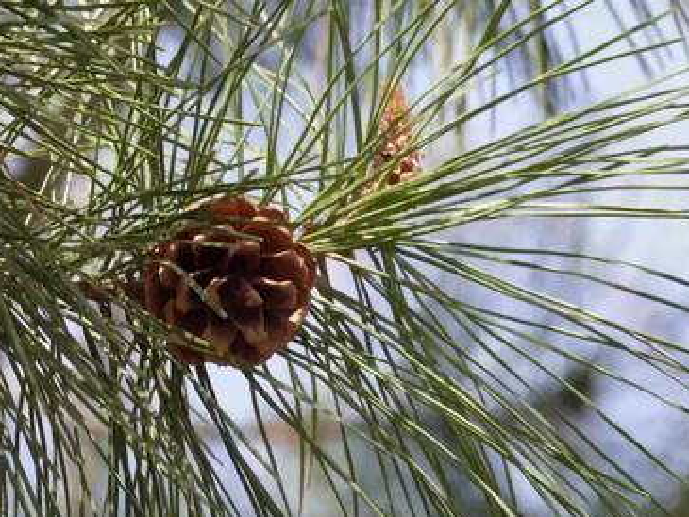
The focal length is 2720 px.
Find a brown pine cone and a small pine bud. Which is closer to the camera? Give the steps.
Brown pine cone: at (233, 283), depth ≈ 92.6 cm
Small pine bud: at (395, 144), depth ≈ 104.2 cm
Compare the depths: 92.6 < 104.2
Closer to the camera: brown pine cone
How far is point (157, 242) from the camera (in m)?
0.935
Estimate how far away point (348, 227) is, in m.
0.963
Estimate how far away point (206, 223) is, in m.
0.923
